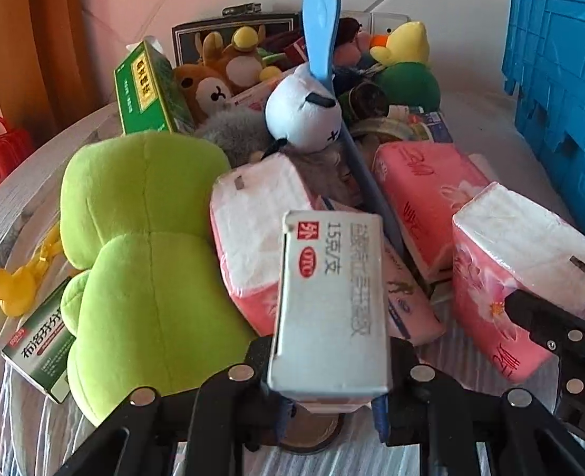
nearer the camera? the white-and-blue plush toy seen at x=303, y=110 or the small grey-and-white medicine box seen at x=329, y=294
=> the small grey-and-white medicine box
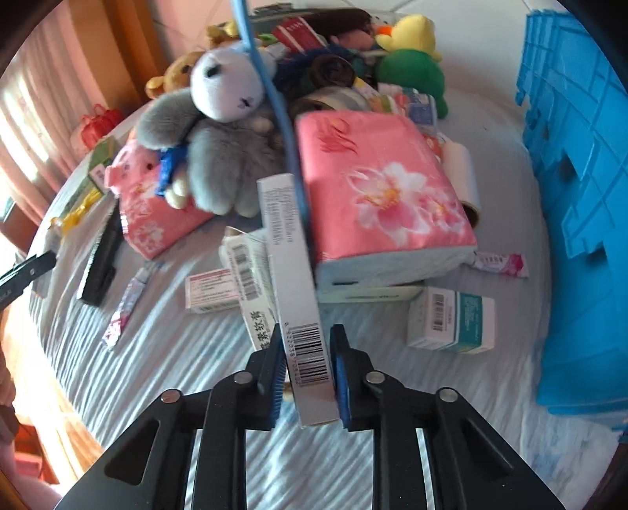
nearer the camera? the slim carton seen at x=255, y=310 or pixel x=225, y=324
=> the slim carton seen at x=255, y=310
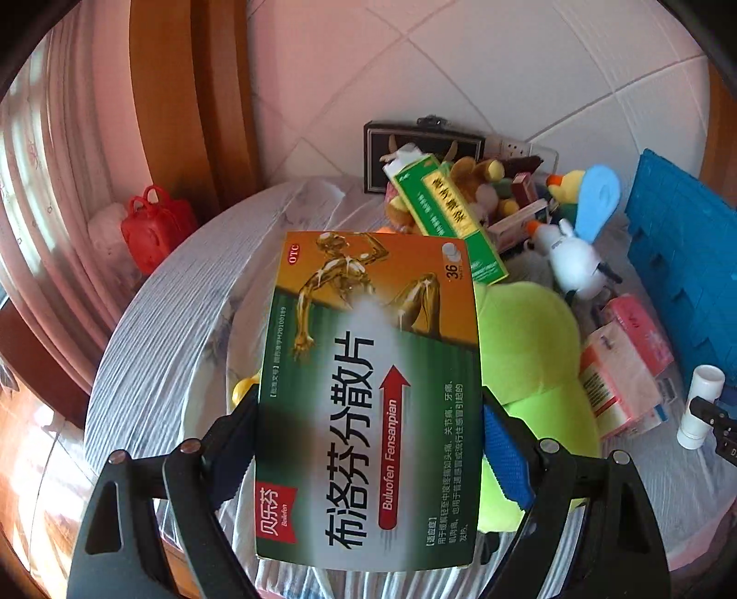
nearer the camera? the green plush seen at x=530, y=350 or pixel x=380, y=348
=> pixel x=380, y=348
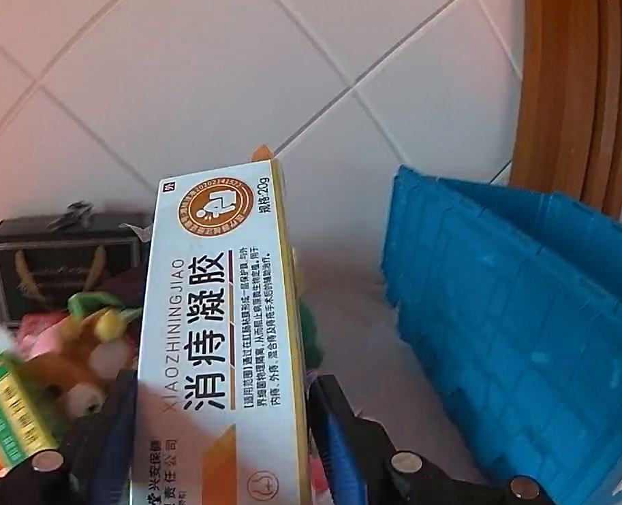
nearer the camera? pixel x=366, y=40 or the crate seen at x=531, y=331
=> the crate seen at x=531, y=331
